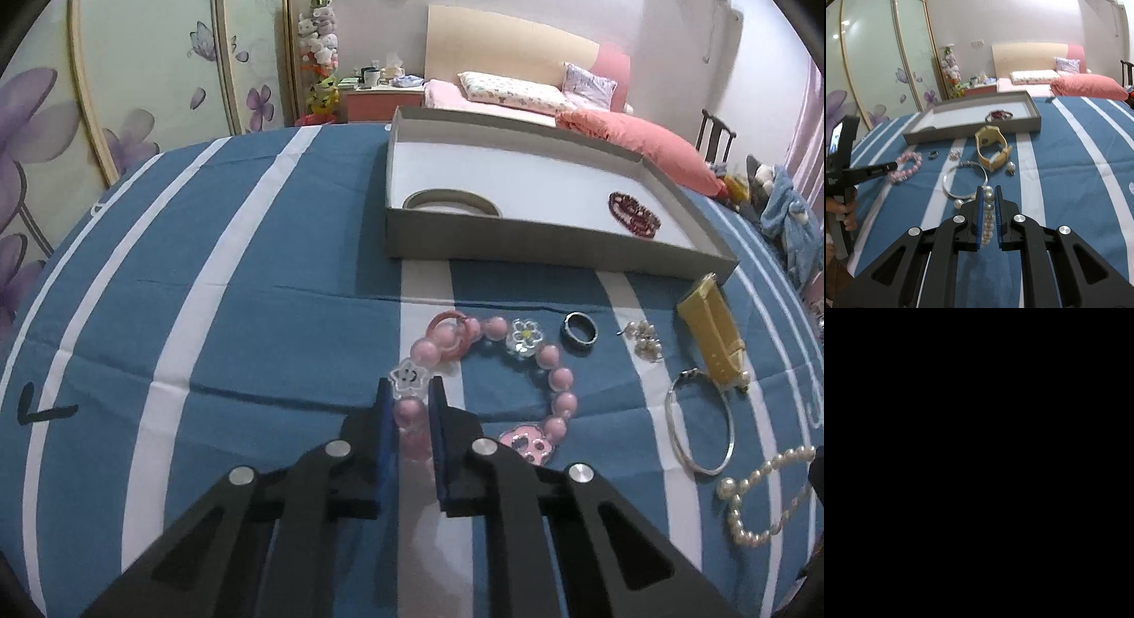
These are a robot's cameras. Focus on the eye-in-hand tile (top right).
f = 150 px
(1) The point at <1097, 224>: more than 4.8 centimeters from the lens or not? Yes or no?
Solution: Yes.
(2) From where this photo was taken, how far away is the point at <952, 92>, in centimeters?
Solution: 215.5 centimeters.
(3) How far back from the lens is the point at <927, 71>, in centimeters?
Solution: 171.8 centimeters.
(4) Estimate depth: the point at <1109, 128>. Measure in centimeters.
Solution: 24.2 centimeters.
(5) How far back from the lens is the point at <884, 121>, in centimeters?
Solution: 107.7 centimeters.
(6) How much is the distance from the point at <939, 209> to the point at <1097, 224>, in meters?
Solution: 0.205 meters.
